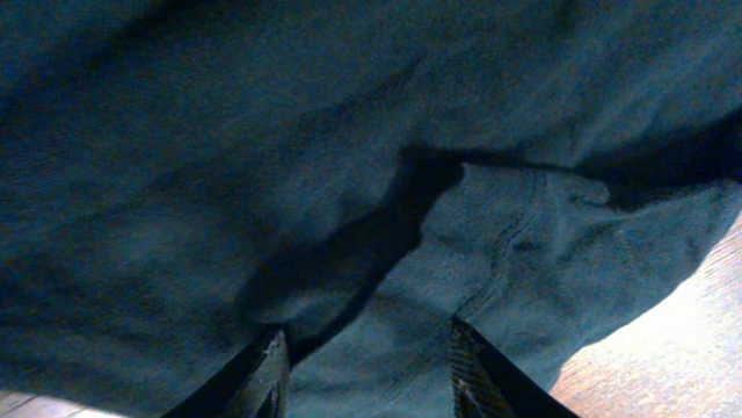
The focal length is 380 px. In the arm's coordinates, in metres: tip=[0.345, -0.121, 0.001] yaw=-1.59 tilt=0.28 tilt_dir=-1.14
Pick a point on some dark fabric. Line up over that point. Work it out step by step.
Dark fabric: pixel (212, 121)
Where the gripper would land: (363, 329)
Error right in the picture ≈ -0.031 m
Error up in the picture ≈ 0.054 m
Picture right, in the arm's axes = (cos(yaw), sin(yaw)) = (cos(-1.59), sin(-1.59)) = (-0.019, -1.000)
Picture up, in the arm's axes = (-sin(yaw), cos(yaw)) = (1.000, -0.019)
Move = error right * picture right + error up * picture up = -0.031 * (-0.019, -1.000) + 0.054 * (1.000, -0.019) = (0.055, 0.030) m
New position = tip + move = (0.345, -0.121) + (0.055, 0.030) = (0.400, -0.091) m
Length of the move = sqrt(0.055^2 + 0.030^2) = 0.063 m
Lined up already (within 0.02 m)? 0.063 >= 0.02, so no
